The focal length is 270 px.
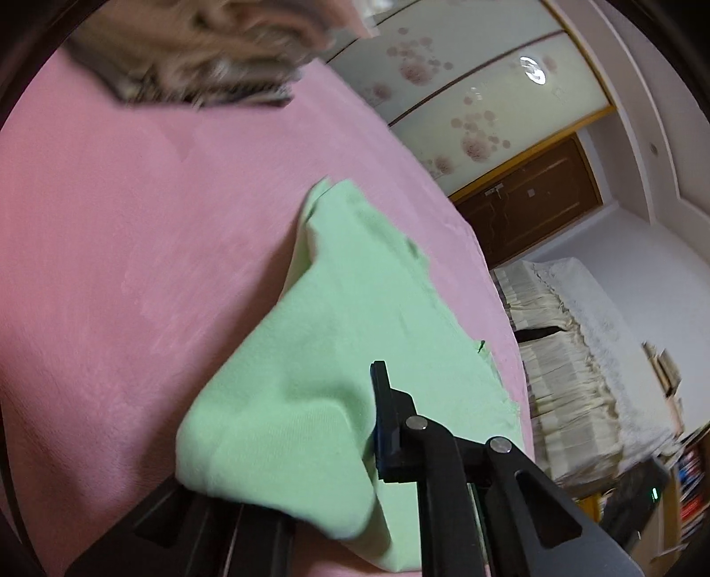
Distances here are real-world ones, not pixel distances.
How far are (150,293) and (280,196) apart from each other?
0.394ft

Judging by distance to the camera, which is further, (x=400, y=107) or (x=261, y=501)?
(x=400, y=107)

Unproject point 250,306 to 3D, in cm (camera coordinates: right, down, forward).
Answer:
(-4.6, 0.2, 11.6)

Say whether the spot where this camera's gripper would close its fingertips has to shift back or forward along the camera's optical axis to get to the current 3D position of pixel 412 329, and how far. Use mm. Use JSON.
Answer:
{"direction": "forward", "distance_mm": 81}

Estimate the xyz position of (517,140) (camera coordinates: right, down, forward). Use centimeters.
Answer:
(120.2, -117.8, 148.2)

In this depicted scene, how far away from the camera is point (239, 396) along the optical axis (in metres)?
0.073

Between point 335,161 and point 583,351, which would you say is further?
point 583,351

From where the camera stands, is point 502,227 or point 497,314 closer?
point 497,314

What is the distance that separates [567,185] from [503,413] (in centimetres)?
294.8

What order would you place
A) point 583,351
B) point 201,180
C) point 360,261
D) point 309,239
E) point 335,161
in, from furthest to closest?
point 583,351
point 335,161
point 360,261
point 309,239
point 201,180

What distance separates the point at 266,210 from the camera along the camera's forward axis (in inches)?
6.11

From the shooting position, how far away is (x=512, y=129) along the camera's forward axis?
144.3cm

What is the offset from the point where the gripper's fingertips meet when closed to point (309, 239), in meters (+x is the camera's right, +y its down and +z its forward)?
(-0.027, -0.073, 0.033)

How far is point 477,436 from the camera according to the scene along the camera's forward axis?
22.8 cm

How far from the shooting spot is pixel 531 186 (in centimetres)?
213.4

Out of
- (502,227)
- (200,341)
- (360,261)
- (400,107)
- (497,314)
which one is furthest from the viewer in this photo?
(502,227)

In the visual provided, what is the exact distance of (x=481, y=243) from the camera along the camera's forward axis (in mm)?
2632

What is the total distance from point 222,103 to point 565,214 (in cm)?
322.0

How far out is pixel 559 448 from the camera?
706 mm

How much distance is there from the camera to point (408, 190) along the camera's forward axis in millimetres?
536

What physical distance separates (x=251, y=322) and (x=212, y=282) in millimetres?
24

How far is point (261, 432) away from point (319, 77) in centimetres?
86.1

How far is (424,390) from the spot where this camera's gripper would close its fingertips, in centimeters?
8.4

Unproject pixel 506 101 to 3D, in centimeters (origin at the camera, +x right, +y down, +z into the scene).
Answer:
(108.5, -141.9, 132.2)

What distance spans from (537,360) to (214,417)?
136.7cm

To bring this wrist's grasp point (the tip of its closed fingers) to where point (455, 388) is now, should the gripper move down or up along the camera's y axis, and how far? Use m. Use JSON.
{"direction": "down", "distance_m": 0.047}

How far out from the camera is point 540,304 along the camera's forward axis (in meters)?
1.298
